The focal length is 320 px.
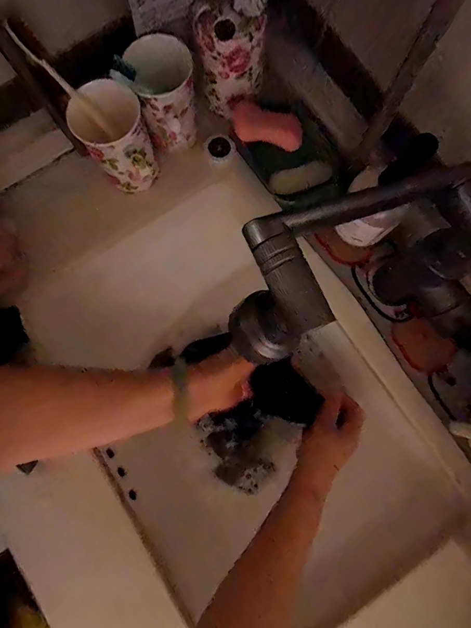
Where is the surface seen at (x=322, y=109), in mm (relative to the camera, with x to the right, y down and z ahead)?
(104, -247, 390)

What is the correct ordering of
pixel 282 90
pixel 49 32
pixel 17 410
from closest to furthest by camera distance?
pixel 17 410 → pixel 49 32 → pixel 282 90

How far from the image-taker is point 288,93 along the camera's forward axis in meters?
0.386

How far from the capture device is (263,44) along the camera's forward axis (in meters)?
0.351

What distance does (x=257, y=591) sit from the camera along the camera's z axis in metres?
0.304

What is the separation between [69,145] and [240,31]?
0.253 metres

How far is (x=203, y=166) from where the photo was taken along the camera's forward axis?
0.437 meters

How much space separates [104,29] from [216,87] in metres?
0.127

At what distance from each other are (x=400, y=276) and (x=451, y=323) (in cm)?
7.6

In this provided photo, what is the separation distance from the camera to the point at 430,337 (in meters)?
0.373

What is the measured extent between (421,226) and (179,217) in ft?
1.018

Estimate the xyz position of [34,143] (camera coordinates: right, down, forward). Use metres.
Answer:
(-0.253, -0.215, 0.407)

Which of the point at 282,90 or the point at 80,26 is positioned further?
the point at 282,90

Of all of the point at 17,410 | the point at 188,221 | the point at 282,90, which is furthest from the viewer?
the point at 188,221

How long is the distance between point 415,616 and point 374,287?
1.340 feet

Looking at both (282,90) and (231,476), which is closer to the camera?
(282,90)

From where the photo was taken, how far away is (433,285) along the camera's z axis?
1.210ft

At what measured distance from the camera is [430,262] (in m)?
0.369

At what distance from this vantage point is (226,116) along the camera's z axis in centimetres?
41.2

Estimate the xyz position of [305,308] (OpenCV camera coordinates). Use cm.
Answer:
(4.2, -0.3, 19.4)

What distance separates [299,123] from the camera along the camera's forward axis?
406 mm

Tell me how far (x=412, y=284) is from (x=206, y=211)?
0.289 m

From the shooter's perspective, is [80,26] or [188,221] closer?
[80,26]
